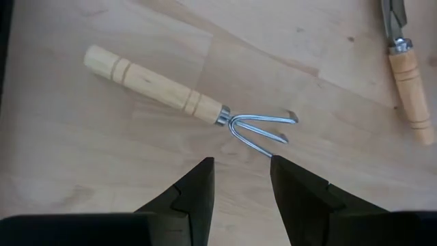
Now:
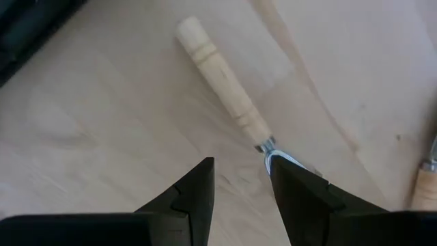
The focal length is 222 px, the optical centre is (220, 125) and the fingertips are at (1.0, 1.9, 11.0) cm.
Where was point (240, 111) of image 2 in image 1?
[181, 101]
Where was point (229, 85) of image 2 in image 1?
[157, 85]
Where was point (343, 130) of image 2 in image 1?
[292, 62]
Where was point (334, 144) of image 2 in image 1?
[291, 78]
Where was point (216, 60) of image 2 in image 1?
[133, 71]
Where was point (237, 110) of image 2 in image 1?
[178, 102]
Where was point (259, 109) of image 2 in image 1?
[201, 89]
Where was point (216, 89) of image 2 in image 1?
[149, 94]
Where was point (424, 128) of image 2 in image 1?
[370, 14]
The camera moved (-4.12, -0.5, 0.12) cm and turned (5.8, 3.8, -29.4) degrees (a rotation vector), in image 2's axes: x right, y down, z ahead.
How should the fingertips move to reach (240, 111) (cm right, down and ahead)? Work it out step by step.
Same point in image 1: (181, 101)
Lens distortion: small
Corrected for the turn = (181, 101) rotated by (-5.8, -3.8, 29.4) degrees = (178, 103)
Disparity in x = 178 - 240 = -62 px
Pixels from centre = 178 - 220 = -42 px
Depth = (focal length * move right - pixels from centre * move ahead) / disparity = (222 * (-4.12) - (-42) * 0.12) / (-62) = (-914.64 - (-5.04)) / (-62) = -909.6 / (-62) = 14.7 cm
Right of the camera = (x - centre x) * depth / focal length = (240 - 220) * 14.7 / 222 = 1.3 cm
Down from the camera = (y - centre y) * depth / focal length = (111 - 125) * 14.7 / 222 = -0.9 cm
Offset = (right, down, depth) - fingertips = (1.3, -0.9, 14.7) - (1.0, 1.9, 11.0) = (0.3, -2.8, 3.7) cm
Between the fingers? no
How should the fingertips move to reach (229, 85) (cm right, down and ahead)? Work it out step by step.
Same point in image 1: (157, 85)
Lens distortion: small
Corrected for the turn = (157, 85) rotated by (-5.8, -3.8, 29.4) degrees = (165, 77)
Disparity in x = 165 - 229 = -64 px
Pixels from centre = 165 - 220 = -55 px
Depth = (focal length * move right - pixels from centre * move ahead) / disparity = (222 * (-4.12) - (-55) * 0.12) / (-64) = (-914.64 - (-6.6)) / (-64) = -908.04 / (-64) = 14.2 cm
Right of the camera = (x - centre x) * depth / focal length = (229 - 220) * 14.2 / 222 = 0.6 cm
Down from the camera = (y - centre y) * depth / focal length = (85 - 125) * 14.2 / 222 = -2.6 cm
Offset = (right, down, depth) - fingertips = (0.6, -2.6, 14.2) - (1.0, 1.9, 11.0) = (-0.4, -4.5, 3.2) cm
Between the fingers? no
